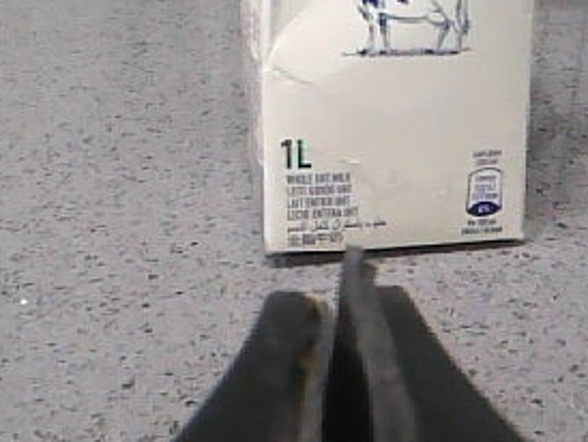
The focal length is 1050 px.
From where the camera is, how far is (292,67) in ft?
0.88

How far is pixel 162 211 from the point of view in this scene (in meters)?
0.33

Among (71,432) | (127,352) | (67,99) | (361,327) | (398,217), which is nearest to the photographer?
(361,327)

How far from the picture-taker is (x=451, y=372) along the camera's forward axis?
0.322 ft

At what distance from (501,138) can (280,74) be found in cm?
6.3

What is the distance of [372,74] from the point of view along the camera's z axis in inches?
10.62

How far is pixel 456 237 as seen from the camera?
0.30 metres

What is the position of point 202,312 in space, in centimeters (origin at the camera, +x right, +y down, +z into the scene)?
(-2.4, 2.4, 28.2)

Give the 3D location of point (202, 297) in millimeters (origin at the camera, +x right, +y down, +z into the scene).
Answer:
(-25, 20, 288)

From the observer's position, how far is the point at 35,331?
27.8 centimetres

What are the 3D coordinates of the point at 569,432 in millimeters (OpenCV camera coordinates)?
(60, 46, 235)

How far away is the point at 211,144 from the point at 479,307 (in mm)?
134

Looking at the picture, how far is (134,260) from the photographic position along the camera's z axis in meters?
0.31

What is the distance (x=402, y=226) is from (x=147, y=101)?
0.16 meters

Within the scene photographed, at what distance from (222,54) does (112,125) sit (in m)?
0.08

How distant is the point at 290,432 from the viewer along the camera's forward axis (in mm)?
87

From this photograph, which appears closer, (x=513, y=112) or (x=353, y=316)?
(x=353, y=316)

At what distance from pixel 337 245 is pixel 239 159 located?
0.262ft

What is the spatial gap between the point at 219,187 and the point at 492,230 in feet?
0.31

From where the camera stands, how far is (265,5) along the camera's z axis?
0.26 meters

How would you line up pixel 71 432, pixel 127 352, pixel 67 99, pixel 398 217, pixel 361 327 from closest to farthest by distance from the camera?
pixel 361 327, pixel 71 432, pixel 127 352, pixel 398 217, pixel 67 99

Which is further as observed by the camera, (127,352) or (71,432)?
(127,352)

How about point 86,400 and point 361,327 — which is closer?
point 361,327
